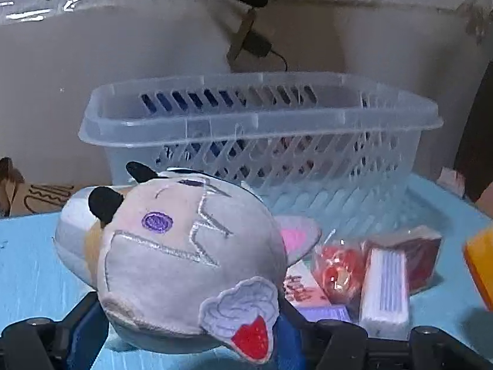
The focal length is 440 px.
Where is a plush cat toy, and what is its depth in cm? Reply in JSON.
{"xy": [184, 258], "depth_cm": 11.9}
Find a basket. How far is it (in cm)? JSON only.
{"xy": [325, 147], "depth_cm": 29.3}
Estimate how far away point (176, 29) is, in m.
1.007
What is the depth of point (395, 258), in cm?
24.7
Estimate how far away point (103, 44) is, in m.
0.999
